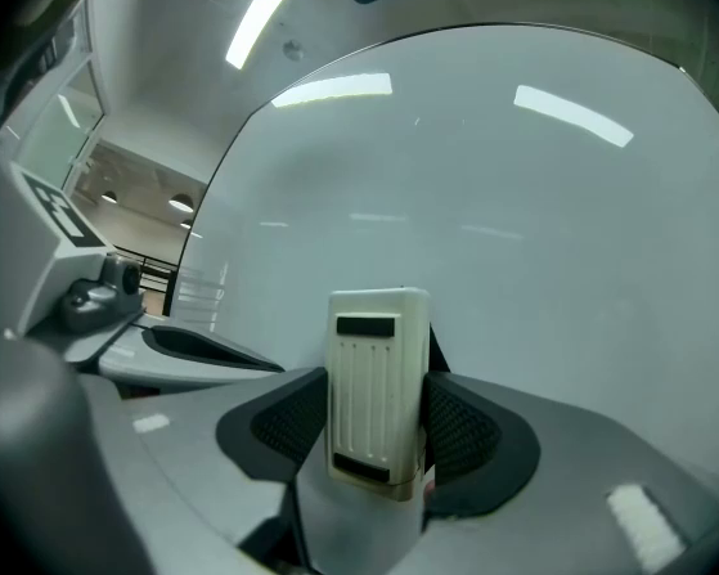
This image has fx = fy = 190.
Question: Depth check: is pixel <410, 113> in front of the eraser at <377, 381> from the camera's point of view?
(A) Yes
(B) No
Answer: (B) No

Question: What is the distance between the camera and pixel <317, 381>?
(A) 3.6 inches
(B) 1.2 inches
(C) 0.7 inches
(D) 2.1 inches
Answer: (A) 3.6 inches

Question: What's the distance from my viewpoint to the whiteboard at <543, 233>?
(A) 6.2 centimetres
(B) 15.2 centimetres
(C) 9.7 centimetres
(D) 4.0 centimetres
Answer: (C) 9.7 centimetres

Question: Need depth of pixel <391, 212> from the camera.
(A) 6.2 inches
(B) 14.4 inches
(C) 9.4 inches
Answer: (A) 6.2 inches

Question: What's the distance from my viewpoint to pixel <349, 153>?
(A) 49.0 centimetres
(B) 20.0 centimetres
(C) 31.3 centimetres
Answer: (B) 20.0 centimetres

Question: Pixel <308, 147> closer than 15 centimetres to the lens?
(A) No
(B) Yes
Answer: (A) No

